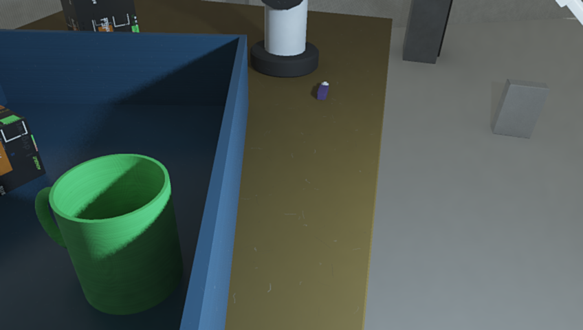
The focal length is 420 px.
distance camera to the plug at (322,91) (centimetres): 74.4
the mug at (121,246) depth (from camera) (centimetres): 32.6
distance from camera to pixel (61,216) (centimetres): 31.2
